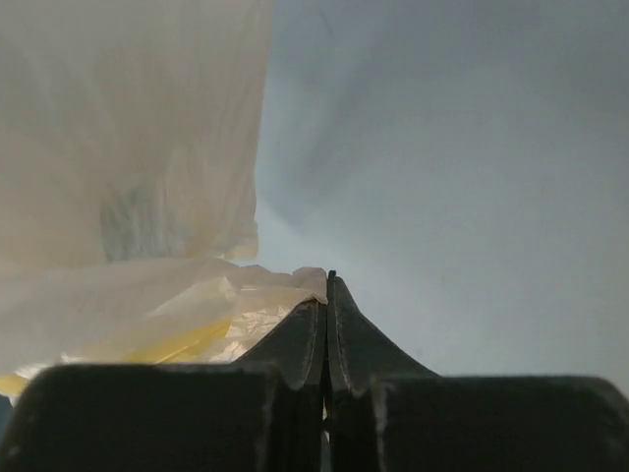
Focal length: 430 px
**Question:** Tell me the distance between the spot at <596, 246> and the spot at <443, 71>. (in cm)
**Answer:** About 16.6 centimeters, straight-line.

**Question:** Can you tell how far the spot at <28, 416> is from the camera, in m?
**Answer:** The camera is 0.032 meters from the spot at <28, 416>.

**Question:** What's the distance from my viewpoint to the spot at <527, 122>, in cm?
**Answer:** The depth is 29.3 centimeters.

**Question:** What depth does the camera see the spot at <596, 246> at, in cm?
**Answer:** It's 27.9 centimeters away.

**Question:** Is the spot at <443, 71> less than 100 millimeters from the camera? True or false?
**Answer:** False.

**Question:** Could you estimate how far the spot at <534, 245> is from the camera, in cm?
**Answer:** Its depth is about 29.7 centimeters.

